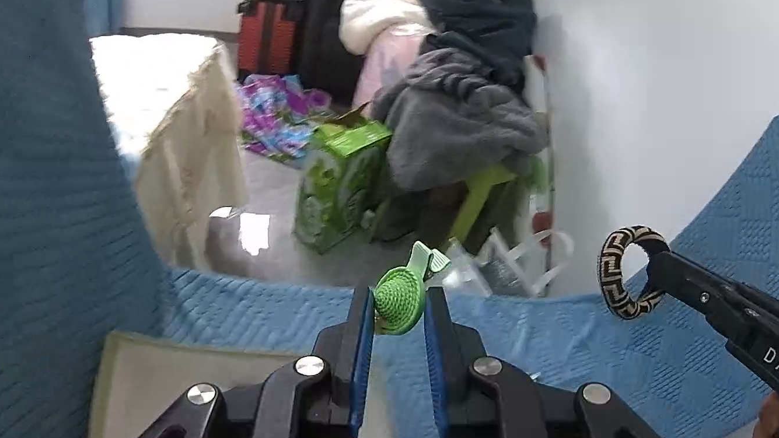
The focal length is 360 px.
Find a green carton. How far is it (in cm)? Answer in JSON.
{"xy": [348, 147], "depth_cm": 79.2}
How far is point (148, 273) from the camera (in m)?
0.33
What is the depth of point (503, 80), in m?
0.80
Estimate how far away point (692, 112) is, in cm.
50.5
